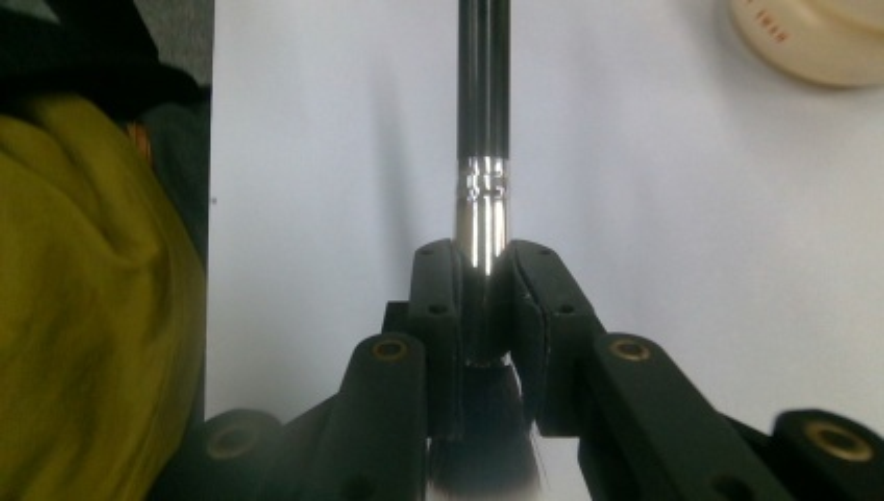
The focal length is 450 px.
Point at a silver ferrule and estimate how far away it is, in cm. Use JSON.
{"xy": [482, 172], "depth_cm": 8.3}
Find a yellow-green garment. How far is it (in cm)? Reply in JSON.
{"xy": [103, 276], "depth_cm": 24.9}
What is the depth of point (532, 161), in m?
0.207
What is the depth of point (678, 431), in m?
0.052
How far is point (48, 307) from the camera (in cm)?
23.0
